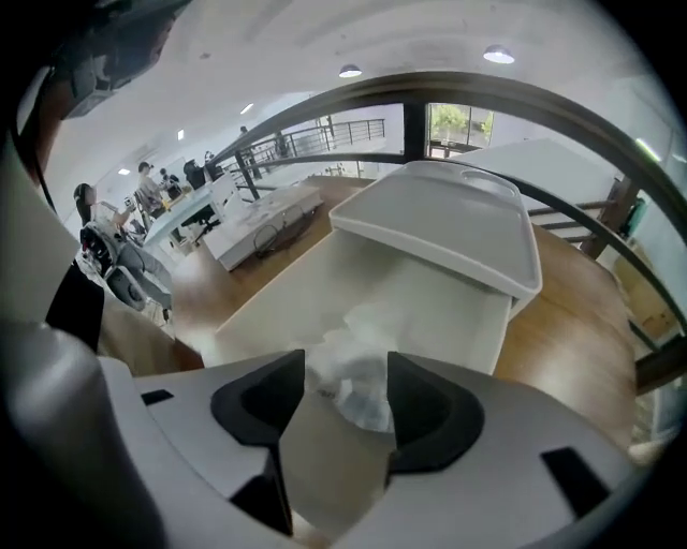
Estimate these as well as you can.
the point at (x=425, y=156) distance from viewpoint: 37.3 cm.
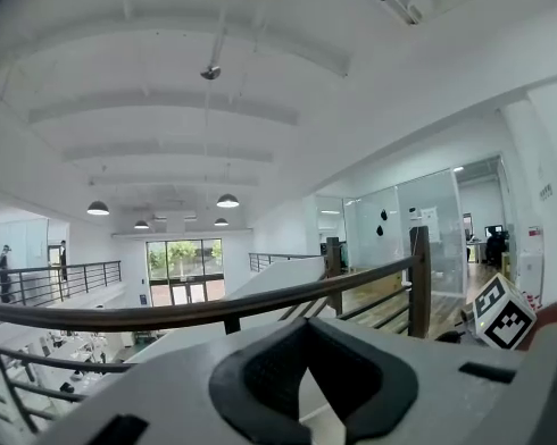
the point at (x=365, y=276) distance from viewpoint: 87.2 cm.
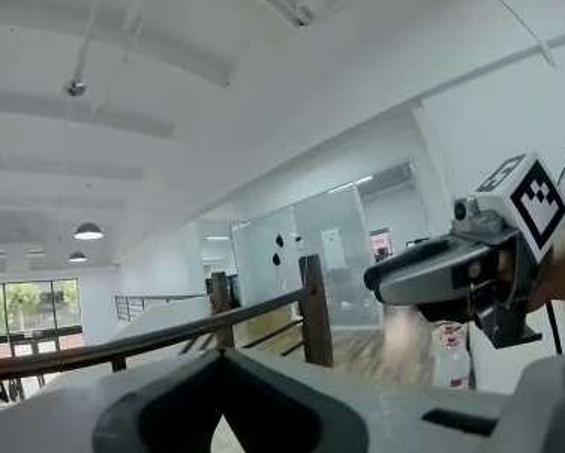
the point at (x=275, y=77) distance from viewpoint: 233.7 cm.
